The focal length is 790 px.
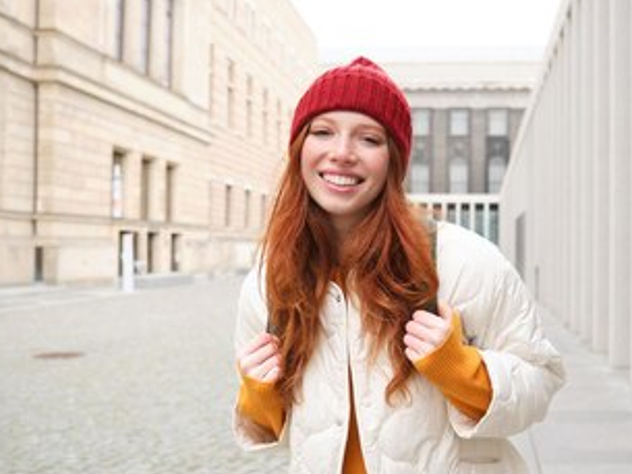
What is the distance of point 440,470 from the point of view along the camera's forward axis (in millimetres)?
1753

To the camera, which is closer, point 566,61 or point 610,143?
point 610,143

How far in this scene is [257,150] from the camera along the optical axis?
45.7m

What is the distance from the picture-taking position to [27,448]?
5103mm

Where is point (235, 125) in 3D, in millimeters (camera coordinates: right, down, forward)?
(-3970, -5639, 40830)

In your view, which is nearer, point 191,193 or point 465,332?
point 465,332

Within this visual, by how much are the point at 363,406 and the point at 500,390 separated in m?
0.31

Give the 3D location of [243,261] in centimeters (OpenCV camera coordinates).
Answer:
(-377, 133, 4323)

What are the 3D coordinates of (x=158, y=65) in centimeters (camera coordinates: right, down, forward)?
(-578, -642, 3067)

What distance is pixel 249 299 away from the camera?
2050mm

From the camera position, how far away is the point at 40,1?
22.6 meters

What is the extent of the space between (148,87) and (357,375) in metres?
28.2

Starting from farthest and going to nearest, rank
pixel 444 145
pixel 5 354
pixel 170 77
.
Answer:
1. pixel 444 145
2. pixel 170 77
3. pixel 5 354

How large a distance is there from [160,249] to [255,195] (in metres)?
15.5

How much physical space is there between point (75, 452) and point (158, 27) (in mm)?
27725

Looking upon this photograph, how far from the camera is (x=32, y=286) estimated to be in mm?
21842

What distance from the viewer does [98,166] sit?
25269mm

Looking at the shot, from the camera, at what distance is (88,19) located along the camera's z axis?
24295 mm

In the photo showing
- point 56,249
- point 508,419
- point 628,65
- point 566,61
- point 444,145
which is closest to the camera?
point 508,419

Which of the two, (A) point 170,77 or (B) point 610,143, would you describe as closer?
(B) point 610,143

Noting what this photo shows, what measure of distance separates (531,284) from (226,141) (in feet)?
73.7

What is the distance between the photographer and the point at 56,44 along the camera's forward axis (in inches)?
884

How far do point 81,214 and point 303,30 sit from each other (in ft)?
110
